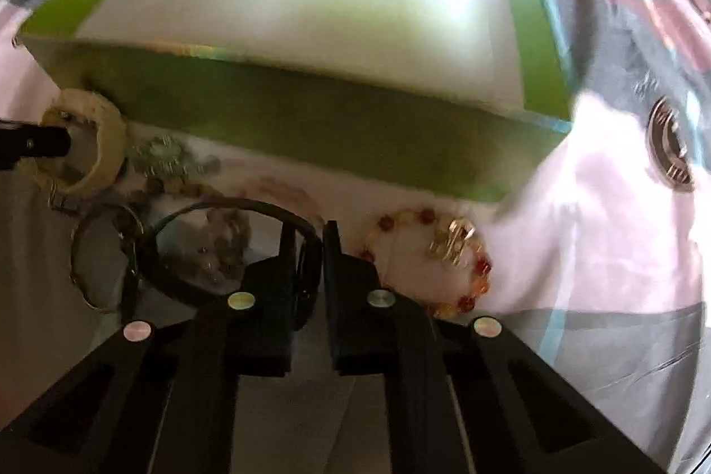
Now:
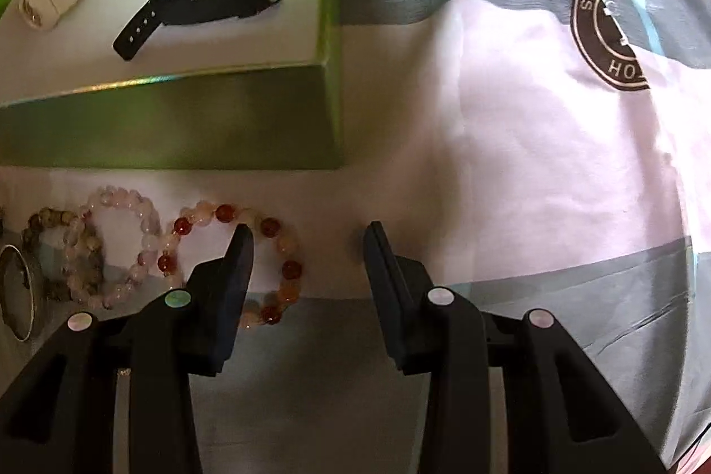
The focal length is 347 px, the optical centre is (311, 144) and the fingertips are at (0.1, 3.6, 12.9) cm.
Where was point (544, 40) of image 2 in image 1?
[631, 140]
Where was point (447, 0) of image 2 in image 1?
[575, 94]
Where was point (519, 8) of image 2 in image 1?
[618, 111]
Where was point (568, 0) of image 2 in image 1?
[648, 111]
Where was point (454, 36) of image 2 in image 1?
[577, 124]
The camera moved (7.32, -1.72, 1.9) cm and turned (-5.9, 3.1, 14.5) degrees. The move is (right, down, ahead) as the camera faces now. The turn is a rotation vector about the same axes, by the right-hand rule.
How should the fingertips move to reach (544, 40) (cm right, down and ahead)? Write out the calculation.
Same point in image 1: (631, 140)
Lens distortion: too large to triangulate
Depth by eye ≈ 14.5 cm
Right of the camera ≈ 12.2 cm
Down from the camera ≈ -5.5 cm
From the fingertips = (right, down, depth) - fingertips = (12.2, -5.5, 14.5) - (0.1, 3.6, 12.9) = (12.1, -9.1, 1.6) cm
Between the fingers? no
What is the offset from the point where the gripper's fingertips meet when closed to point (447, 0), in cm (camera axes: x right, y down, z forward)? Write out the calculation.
Same point in image 1: (575, 94)
Lens distortion: too large to triangulate
Depth by eye ≈ 15.2 cm
Right of the camera ≈ 6.7 cm
Down from the camera ≈ -7.2 cm
From the fingertips = (right, down, depth) - fingertips = (6.7, -7.2, 15.2) - (0.1, 3.6, 12.9) = (6.6, -10.8, 2.3) cm
Between the fingers? no
